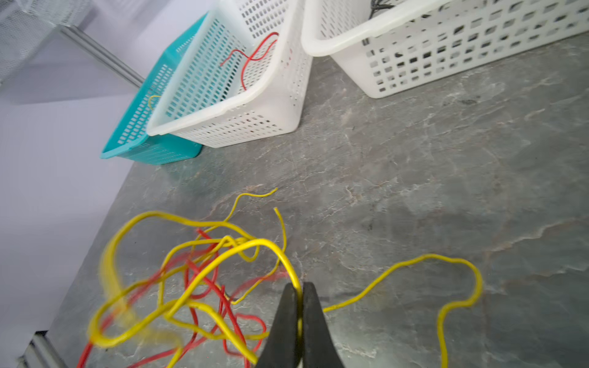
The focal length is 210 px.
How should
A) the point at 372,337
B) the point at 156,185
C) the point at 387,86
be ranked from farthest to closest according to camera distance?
the point at 156,185 → the point at 387,86 → the point at 372,337

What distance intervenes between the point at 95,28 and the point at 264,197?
2.605ft

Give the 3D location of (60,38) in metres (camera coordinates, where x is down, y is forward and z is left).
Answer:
(-0.381, 0.608, 0.699)

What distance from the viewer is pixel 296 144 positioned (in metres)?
0.291

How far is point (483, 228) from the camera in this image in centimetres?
15.1

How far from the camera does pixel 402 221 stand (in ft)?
0.592

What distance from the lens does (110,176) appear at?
2.133 ft

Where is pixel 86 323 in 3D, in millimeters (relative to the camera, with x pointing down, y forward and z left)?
(267, 400, 409)

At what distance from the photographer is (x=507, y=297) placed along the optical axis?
0.429ft

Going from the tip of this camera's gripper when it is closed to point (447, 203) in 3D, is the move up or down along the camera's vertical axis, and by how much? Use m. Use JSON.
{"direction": "up", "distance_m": 0.030}

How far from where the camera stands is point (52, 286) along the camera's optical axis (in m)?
0.530

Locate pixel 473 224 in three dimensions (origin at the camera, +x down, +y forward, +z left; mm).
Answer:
(34, 154, -131)

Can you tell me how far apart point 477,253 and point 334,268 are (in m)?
0.109

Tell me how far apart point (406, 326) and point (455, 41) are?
0.212 m

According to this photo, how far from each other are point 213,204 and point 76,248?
21.27 inches

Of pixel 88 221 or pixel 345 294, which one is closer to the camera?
pixel 345 294

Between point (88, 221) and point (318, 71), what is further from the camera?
point (88, 221)

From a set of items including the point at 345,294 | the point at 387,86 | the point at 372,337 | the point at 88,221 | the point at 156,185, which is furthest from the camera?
the point at 88,221

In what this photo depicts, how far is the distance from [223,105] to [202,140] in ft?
0.503

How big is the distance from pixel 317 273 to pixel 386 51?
19.6cm

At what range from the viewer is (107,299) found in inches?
15.46

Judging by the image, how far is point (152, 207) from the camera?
1.498ft

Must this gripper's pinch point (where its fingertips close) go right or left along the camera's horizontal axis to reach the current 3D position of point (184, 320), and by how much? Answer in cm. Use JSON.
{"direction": "left", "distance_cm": 14.6}

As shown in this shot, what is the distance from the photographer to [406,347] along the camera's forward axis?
14.6cm

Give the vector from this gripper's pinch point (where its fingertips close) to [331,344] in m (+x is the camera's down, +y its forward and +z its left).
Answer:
(-0.005, -0.034, -0.011)

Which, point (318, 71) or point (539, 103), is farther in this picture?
point (318, 71)

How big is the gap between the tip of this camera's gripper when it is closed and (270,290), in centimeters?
14.4
